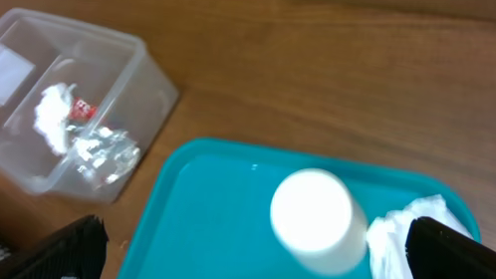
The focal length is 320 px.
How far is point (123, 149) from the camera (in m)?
0.369
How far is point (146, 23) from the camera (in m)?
0.533
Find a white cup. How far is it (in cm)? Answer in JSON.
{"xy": [317, 216], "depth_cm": 21.6}
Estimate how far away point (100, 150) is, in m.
0.337
